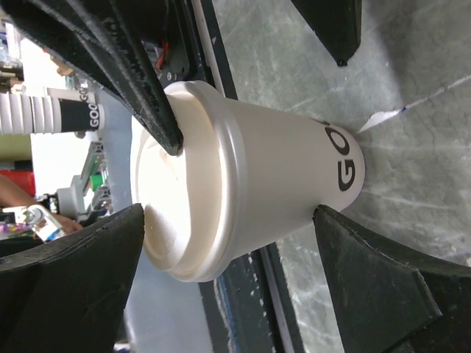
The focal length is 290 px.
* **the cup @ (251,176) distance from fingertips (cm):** 4.8
